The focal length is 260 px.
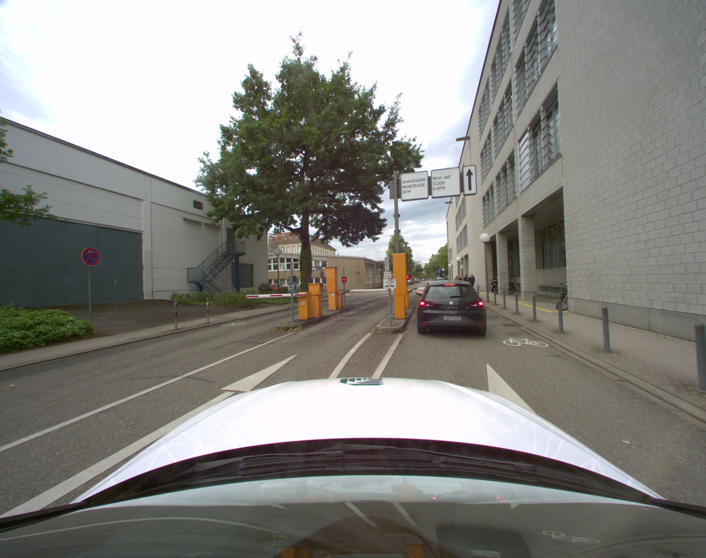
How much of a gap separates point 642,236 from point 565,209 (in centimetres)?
400

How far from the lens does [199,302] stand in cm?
1619

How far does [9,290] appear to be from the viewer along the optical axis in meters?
11.3

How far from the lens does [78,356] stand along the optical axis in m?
6.39

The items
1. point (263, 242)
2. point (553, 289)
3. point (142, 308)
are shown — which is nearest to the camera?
point (142, 308)

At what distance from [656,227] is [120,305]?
2061 cm

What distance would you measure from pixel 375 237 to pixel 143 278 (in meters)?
18.4

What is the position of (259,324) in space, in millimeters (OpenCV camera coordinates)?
(-3764, 1775, 10085)

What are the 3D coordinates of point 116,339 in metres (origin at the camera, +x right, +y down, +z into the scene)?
(-7.30, 1.84, 8.00)

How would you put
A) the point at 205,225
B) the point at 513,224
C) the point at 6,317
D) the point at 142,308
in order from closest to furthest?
the point at 6,317 → the point at 142,308 → the point at 513,224 → the point at 205,225

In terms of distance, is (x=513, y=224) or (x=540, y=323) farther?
(x=513, y=224)

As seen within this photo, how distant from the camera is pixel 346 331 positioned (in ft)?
25.8

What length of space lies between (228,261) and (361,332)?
17803 millimetres

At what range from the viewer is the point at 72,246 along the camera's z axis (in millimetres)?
13313

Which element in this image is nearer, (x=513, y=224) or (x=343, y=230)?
(x=513, y=224)

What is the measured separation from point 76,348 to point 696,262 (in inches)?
561

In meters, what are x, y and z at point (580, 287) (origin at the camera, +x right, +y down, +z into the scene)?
(7.72, 0.35, 9.16)

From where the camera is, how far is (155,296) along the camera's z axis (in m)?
17.1

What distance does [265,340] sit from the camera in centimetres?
718

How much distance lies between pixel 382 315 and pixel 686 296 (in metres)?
7.91

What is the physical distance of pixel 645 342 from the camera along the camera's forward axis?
5.37m

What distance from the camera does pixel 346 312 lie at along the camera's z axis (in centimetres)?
1246

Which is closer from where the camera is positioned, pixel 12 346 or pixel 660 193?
pixel 660 193
